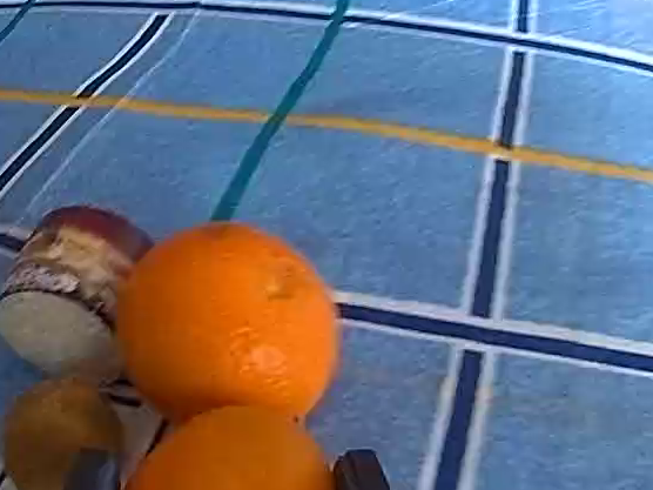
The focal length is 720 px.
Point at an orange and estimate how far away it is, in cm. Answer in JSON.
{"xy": [227, 315], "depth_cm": 13.8}
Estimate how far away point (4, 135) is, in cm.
25.4
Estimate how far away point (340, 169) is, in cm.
22.0
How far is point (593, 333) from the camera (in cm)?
16.3
